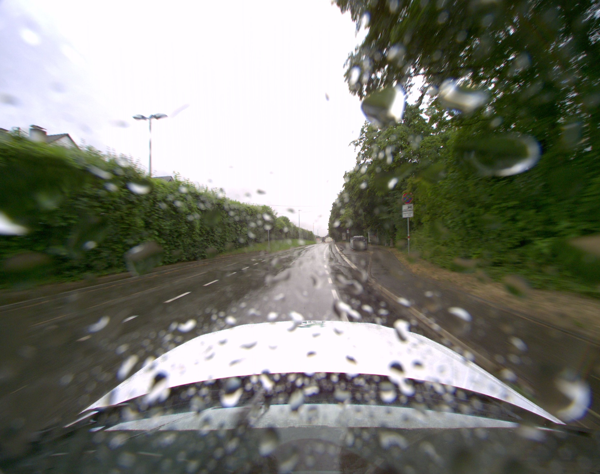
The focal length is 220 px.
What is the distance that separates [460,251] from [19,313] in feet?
43.8

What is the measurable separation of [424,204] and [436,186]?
223 centimetres

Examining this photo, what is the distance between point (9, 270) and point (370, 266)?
39.8ft

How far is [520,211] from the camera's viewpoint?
6544mm

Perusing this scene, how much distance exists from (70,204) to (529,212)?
1295cm

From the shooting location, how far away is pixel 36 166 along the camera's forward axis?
636 cm

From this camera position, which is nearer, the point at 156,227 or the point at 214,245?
the point at 156,227

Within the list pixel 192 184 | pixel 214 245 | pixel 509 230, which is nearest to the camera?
pixel 509 230

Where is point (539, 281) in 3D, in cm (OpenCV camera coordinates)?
(492, 95, 470)

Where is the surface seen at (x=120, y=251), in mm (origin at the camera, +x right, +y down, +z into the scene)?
(-7651, 634, 9355)

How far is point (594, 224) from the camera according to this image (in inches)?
154

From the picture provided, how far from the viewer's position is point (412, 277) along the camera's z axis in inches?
290

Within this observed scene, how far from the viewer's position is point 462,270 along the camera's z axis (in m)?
7.21

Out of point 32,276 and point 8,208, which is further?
point 32,276

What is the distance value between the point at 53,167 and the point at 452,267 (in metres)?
12.9

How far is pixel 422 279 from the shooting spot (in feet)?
23.5

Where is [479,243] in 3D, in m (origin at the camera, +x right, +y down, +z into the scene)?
(5.20, 0.22, 6.65)

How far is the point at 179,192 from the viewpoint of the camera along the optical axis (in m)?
12.8

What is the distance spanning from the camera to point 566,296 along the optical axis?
4.15 m

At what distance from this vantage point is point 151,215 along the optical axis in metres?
10.6

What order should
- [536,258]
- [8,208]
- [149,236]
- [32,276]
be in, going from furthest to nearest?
[149,236] > [32,276] > [8,208] > [536,258]

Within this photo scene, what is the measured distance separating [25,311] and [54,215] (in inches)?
109

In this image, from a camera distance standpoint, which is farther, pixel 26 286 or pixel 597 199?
pixel 26 286
